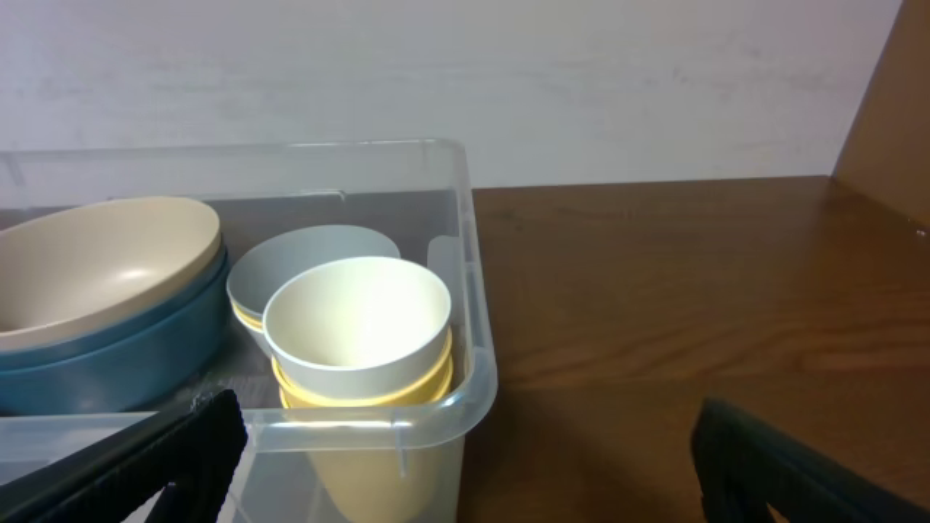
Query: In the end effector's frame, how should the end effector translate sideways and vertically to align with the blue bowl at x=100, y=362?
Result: 20.4 centimeters to the left and 9.1 centimeters down
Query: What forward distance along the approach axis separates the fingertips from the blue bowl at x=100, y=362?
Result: Approx. 14.2 centimeters
